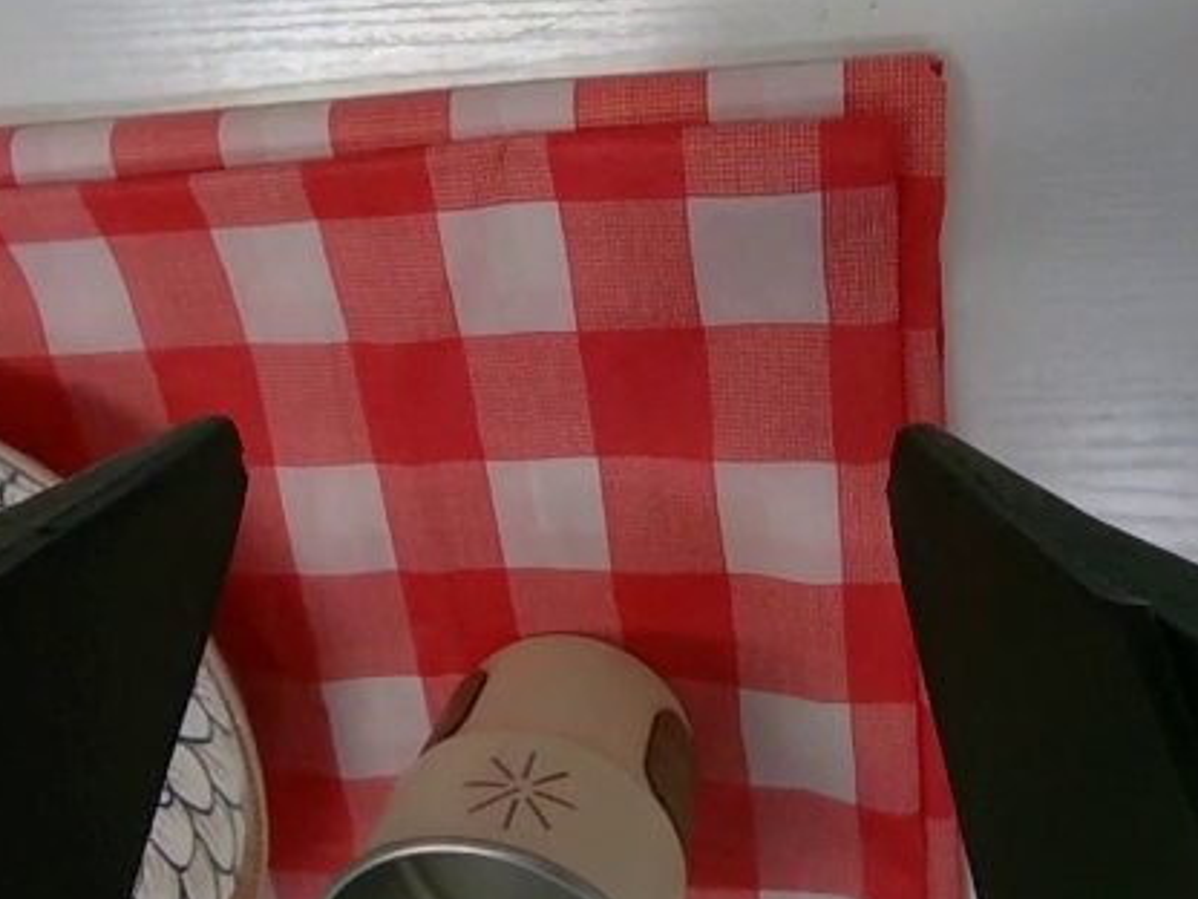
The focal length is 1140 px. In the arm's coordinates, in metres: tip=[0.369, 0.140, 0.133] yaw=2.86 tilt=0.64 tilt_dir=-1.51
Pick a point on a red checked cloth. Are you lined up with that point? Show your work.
Red checked cloth: pixel (563, 352)
Spot straight below the gripper: (695, 263)
Gap right in the picture ≈ -0.031 m
Gap up in the picture ≈ -0.023 m
Picture right, in the arm's axes = (cos(yaw), sin(yaw)) = (cos(2.86), sin(2.86)) = (-0.961, 0.278)
Picture up, in the arm's axes = (-sin(yaw), cos(yaw)) = (-0.278, -0.961)
Move = gap right × picture right + gap up × picture up = -0.031 × (-0.961, 0.278) + (-0.023) × (-0.278, -0.961) = (0.036, 0.013) m
Goal = tip + move = (0.369, 0.140) + (0.036, 0.013) = (0.405, 0.153) m
Distance to move = √(0.036² + 0.013²) = 0.038 m
Lined up (within 0.02 m)? 0.038 ≥ 0.02, so no
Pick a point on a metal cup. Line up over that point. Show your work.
Metal cup: pixel (537, 785)
Spot straight below the gripper: (695, 263)
Gap right in the picture ≈ -0.023 m
Gap up in the picture ≈ -0.101 m
Picture right, in the arm's axes = (cos(yaw), sin(yaw)) = (cos(2.86), sin(2.86)) = (-0.961, 0.278)
Picture up, in the arm's axes = (-sin(yaw), cos(yaw)) = (-0.278, -0.961)
Move = gap right × picture right + gap up × picture up = -0.023 × (-0.961, 0.278) + (-0.101) × (-0.278, -0.961) = (0.050, 0.091) m
Goal = tip + move = (0.369, 0.140) + (0.050, 0.091) = (0.419, 0.231) m
Distance to move = √(0.050² + 0.091²) = 0.104 m
Lined up to begin with (within 0.02 m)? 0.104 ≥ 0.02, so no
